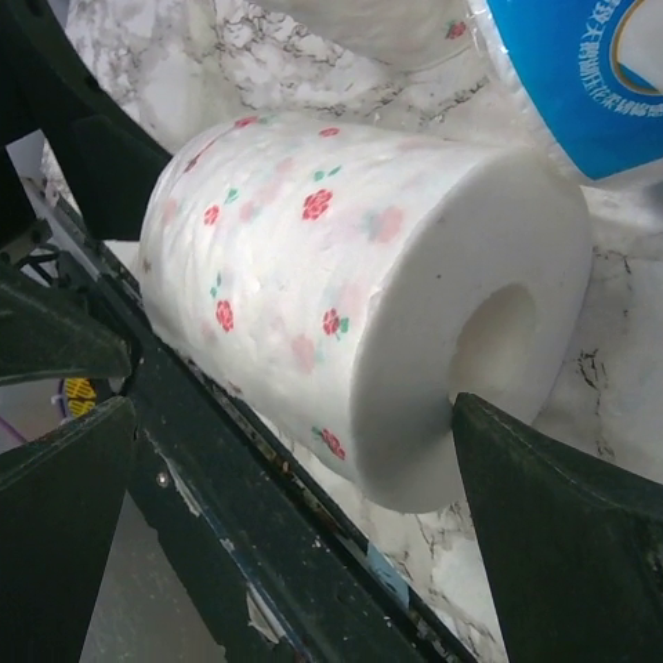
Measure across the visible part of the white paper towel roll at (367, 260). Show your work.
Physical span ≈ 14.3 cm
Endpoints: (204, 135), (545, 396)
Span in pixels = √((545 - 204)² + (396 - 135)²) = 429 px
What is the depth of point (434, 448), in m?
0.145
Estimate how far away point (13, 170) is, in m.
0.221
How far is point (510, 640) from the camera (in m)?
0.104
